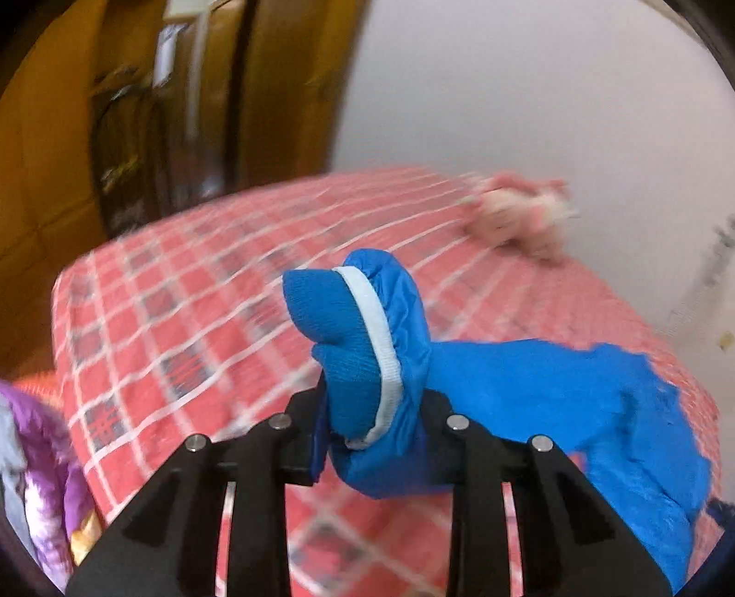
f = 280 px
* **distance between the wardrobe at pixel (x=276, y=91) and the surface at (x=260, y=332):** 183 centimetres
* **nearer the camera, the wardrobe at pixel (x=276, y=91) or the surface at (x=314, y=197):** the surface at (x=314, y=197)
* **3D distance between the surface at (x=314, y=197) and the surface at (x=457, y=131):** 90 centimetres
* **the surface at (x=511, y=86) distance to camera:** 79 centimetres
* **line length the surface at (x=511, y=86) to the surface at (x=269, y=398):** 127 centimetres
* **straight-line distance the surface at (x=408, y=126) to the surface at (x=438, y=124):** 16 centimetres
